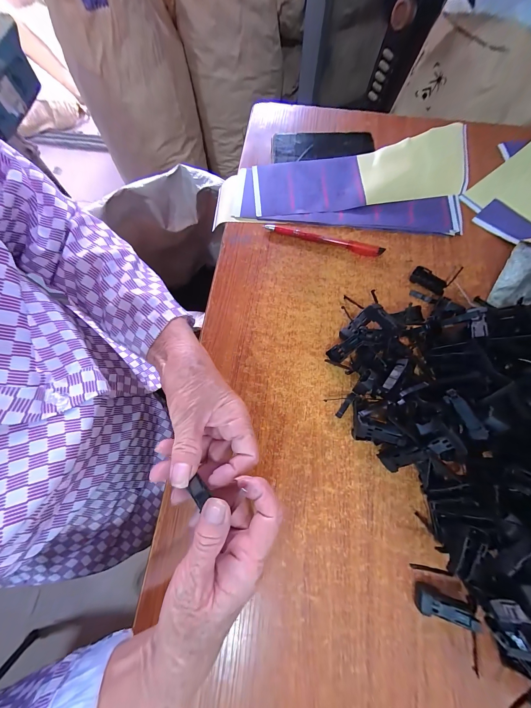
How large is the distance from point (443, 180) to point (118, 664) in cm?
63.1

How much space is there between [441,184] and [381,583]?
520 millimetres

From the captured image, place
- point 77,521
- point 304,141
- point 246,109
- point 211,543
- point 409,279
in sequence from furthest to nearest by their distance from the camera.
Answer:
1. point 246,109
2. point 304,141
3. point 409,279
4. point 77,521
5. point 211,543

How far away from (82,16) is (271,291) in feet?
2.631

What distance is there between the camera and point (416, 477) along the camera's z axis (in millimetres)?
276

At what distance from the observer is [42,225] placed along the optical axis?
9.00 inches

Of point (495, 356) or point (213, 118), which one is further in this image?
point (213, 118)

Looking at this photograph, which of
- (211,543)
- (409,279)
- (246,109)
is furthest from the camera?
(246,109)

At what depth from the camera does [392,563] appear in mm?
254

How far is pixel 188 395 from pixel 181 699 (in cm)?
18.6

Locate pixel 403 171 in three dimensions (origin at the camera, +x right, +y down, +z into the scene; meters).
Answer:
(0.201, -0.266, 0.358)

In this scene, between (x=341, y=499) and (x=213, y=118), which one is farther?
(x=213, y=118)

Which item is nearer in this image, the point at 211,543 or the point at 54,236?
the point at 211,543

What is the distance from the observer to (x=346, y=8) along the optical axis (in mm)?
759

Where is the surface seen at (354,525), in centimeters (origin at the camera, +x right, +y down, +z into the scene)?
(9.5, 18.3, 26.2)

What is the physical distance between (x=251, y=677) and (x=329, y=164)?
0.634 m

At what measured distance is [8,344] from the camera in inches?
6.92

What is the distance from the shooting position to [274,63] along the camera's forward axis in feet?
2.455

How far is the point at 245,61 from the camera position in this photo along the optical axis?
69.7 cm

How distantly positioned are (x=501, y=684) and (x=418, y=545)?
121mm

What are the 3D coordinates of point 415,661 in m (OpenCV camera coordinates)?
(0.141, 0.288, 0.231)

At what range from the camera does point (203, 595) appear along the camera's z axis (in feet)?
0.523

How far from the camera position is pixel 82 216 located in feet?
0.820
